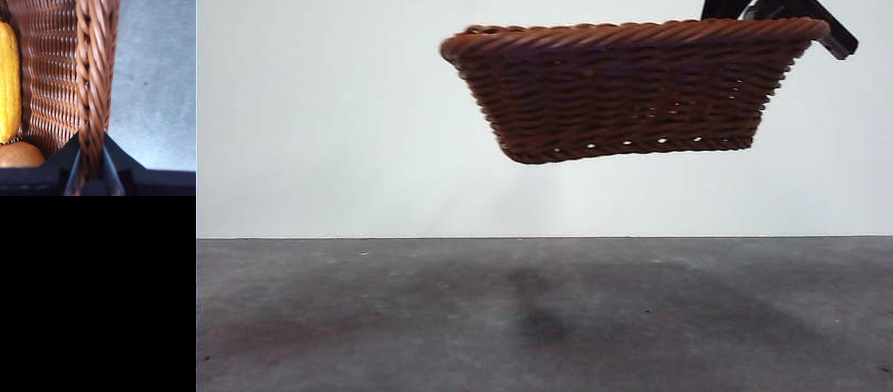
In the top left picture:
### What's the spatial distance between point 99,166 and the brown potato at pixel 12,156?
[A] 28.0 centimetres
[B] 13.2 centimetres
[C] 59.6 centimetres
B

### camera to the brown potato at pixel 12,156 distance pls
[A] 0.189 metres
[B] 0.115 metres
A

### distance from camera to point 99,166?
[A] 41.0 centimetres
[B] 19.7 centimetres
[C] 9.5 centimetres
C

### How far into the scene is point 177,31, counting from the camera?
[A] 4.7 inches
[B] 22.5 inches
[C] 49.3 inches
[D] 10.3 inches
D

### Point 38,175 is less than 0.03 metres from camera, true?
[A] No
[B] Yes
A

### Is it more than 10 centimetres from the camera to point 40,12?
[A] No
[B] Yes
B

